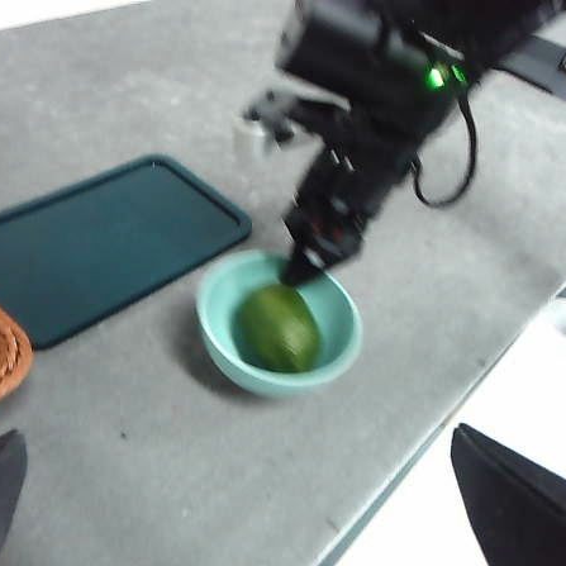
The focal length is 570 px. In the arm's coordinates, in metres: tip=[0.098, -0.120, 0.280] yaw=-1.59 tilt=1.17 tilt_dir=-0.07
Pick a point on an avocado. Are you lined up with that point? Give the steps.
Avocado: at (280, 327)
Where the gripper would land if it went straight down: below the image
Gap right in the image ≈ 0.053 m
Gap up in the image ≈ 0.242 m
Image right, in the arm's axes = (cos(yaw), sin(yaw)) = (cos(-1.59), sin(-1.59)) = (-0.019, -1.000)
Image up, in the arm's axes = (-sin(yaw), cos(yaw)) = (1.000, -0.019)
Move = gap right × image right + gap up × image up = 0.053 × (-0.019, -1.000) + 0.242 × (1.000, -0.019) = (0.241, -0.058) m
Target = tip + move = (0.098, -0.120) + (0.241, -0.058) = (0.339, -0.178) m
Distance to move = √(0.241² + (-0.058)²) = 0.248 m
Lined up (within 0.02 m)? 0.248 ≥ 0.02, so no
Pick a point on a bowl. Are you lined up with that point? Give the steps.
Bowl: at (333, 367)
Where the gripper would land if it went straight down: below the image
Gap right in the image ≈ 0.092 m
Gap up in the image ≈ 0.208 m
Image right, in the arm's axes = (cos(yaw), sin(yaw)) = (cos(-1.59), sin(-1.59)) = (-0.019, -1.000)
Image up, in the arm's axes = (-sin(yaw), cos(yaw)) = (1.000, -0.019)
Move = gap right × image right + gap up × image up = 0.092 × (-0.019, -1.000) + 0.208 × (1.000, -0.019) = (0.206, -0.096) m
Target = tip + move = (0.098, -0.120) + (0.206, -0.096) = (0.304, -0.216) m
Distance to move = √(0.206² + (-0.096)²) = 0.227 m
Lined up (within 0.02 m)? 0.227 ≥ 0.02, so no
